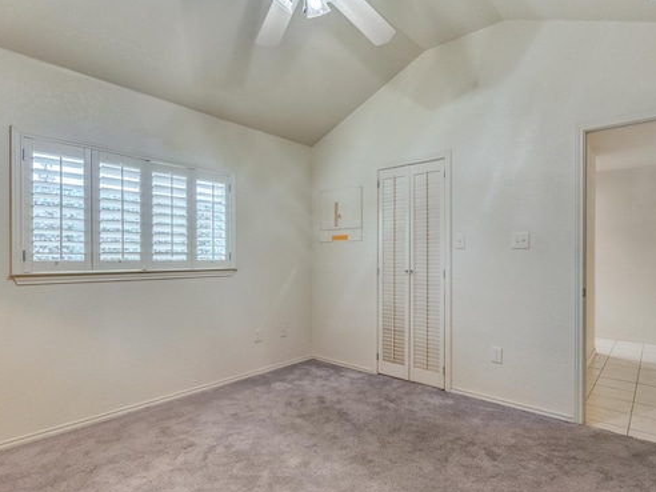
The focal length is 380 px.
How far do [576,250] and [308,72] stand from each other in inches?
101

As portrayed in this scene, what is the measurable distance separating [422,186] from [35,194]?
2.86 metres

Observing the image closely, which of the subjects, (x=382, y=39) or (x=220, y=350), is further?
(x=220, y=350)

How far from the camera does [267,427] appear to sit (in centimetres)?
262

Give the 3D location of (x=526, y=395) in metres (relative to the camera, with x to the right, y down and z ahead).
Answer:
(1.52, 1.14, 2.78)

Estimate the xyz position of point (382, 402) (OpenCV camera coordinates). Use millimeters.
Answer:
(445, 1266, 3028)

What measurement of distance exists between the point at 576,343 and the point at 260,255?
2.85 m

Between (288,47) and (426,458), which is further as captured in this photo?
(288,47)

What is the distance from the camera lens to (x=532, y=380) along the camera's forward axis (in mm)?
2741

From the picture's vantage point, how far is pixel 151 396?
10.2 feet

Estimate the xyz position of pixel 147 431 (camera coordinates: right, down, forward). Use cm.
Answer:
(-121, 126, 263)

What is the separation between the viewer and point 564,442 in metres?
2.26

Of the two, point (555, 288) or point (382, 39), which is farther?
point (555, 288)

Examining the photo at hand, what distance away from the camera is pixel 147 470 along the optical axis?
2144mm

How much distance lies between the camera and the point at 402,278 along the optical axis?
3584 millimetres

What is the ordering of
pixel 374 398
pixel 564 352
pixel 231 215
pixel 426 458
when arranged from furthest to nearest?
1. pixel 231 215
2. pixel 374 398
3. pixel 564 352
4. pixel 426 458

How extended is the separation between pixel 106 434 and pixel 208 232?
1693 mm

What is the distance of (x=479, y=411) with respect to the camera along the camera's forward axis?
2.79 meters

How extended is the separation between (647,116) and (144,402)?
4.09m

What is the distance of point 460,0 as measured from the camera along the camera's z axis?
272cm

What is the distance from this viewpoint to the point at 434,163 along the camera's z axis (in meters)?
3.35

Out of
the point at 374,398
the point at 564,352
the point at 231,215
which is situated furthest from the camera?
the point at 231,215

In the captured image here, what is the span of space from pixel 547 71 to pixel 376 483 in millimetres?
2954
